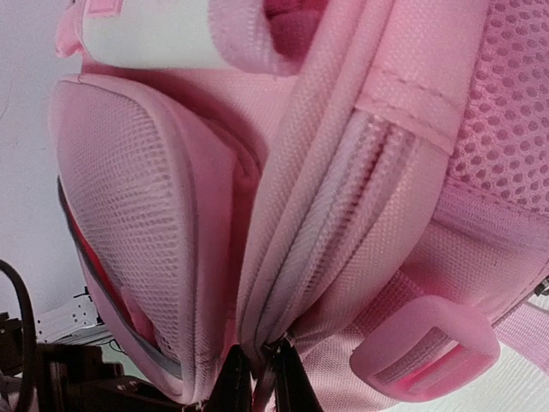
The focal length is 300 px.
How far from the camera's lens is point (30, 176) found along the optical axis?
525 mm

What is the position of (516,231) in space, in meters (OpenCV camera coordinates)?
(0.076, 0.007, 0.068)

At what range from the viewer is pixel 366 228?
65 millimetres

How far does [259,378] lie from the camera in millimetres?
72

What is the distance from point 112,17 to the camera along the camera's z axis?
0.09 m

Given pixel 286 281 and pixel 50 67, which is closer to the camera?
pixel 286 281

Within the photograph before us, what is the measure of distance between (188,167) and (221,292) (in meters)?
0.04

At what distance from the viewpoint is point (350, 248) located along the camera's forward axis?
6.6cm

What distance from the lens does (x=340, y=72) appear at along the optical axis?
0.197 feet

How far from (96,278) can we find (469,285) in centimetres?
14.9

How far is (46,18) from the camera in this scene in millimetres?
430

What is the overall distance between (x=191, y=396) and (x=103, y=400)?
0.05 m

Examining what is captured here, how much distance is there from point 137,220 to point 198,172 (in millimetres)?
28

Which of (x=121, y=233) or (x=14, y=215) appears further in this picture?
(x=14, y=215)

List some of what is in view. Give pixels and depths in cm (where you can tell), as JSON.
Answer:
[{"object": "pink plastic buckle", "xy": [425, 348], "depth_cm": 7.9}, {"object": "mesh side pocket", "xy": [129, 223]}]

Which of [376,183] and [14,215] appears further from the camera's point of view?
[14,215]

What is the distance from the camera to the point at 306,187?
0.06 metres

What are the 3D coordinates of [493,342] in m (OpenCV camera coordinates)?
(0.081, 0.048, 0.077)
